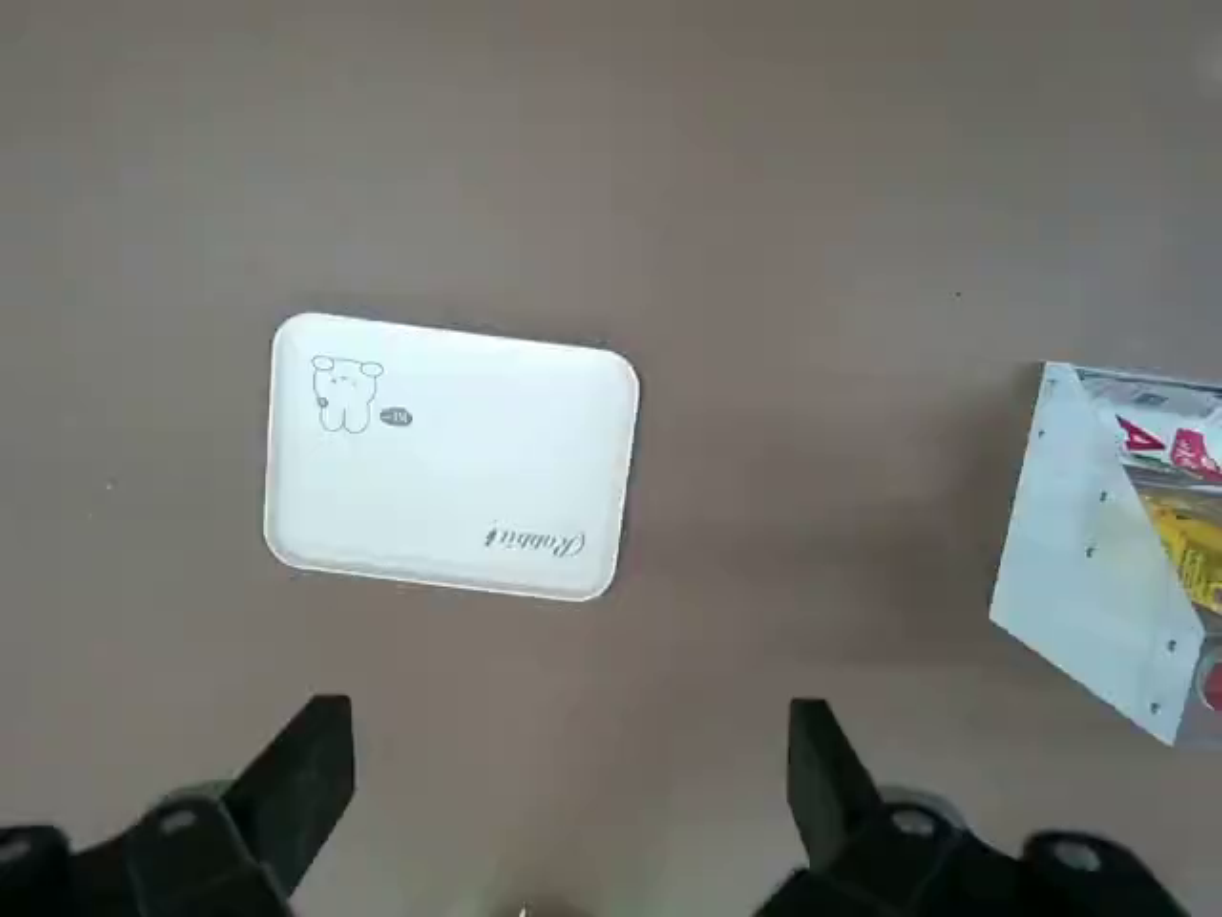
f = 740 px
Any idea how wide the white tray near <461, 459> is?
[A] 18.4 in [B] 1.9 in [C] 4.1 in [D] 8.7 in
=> [D] 8.7 in
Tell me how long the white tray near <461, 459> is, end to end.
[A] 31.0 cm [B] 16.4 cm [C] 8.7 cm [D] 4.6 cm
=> [A] 31.0 cm
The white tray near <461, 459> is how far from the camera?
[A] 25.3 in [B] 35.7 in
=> [A] 25.3 in
